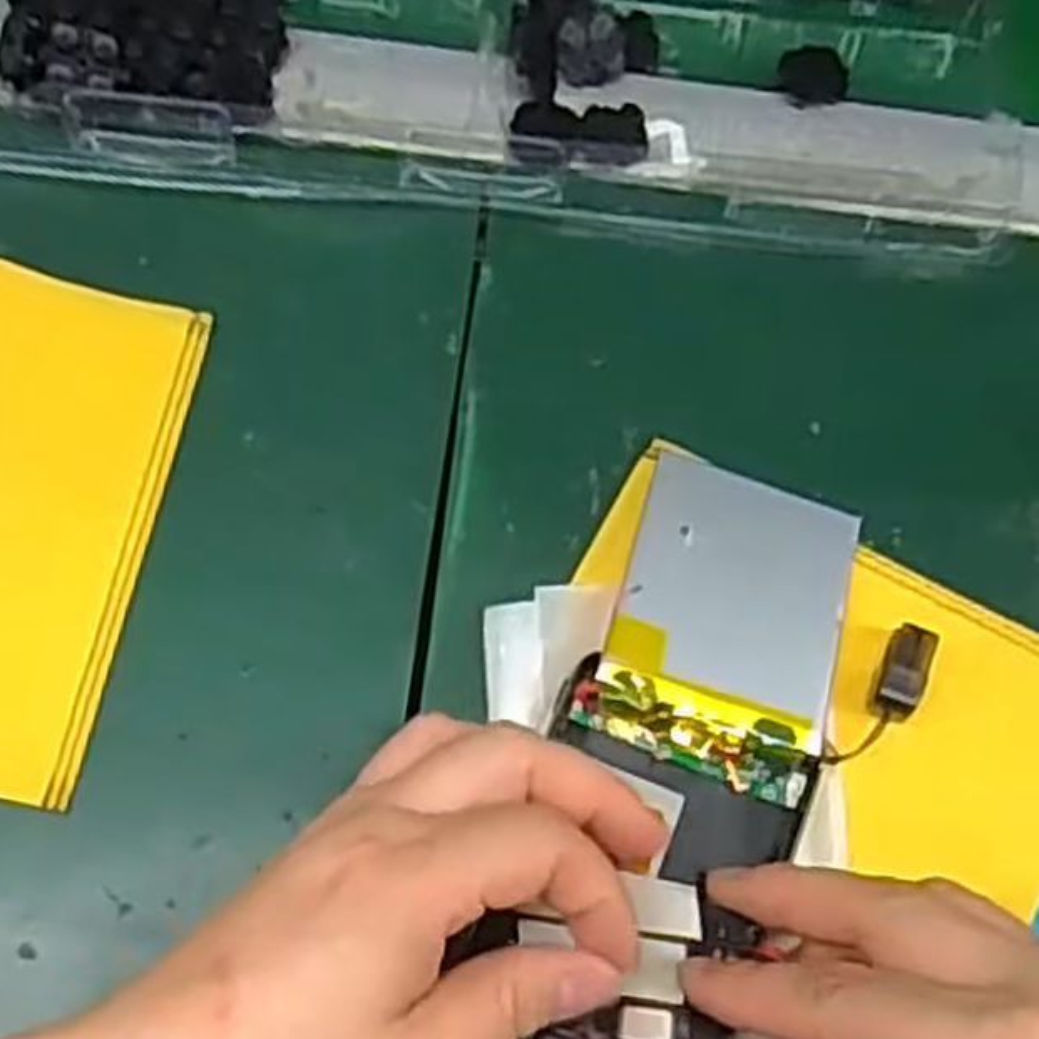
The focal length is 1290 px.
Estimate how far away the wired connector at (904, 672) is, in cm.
35.6
